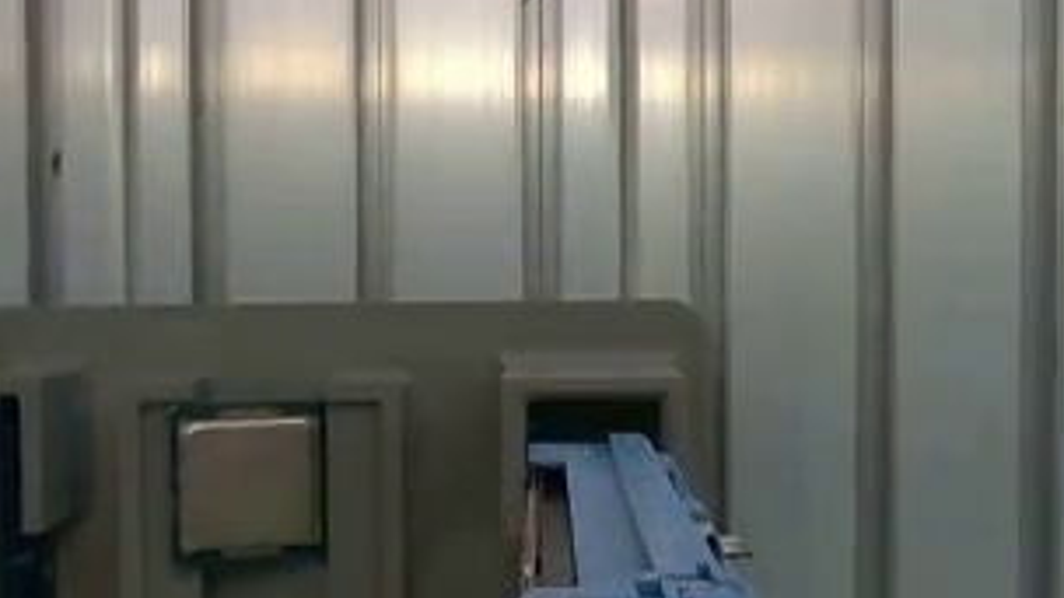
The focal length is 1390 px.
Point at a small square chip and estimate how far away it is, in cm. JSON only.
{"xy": [246, 473], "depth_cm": 31.8}
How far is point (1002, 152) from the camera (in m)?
0.334
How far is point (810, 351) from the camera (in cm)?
33.5
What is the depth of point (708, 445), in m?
0.331
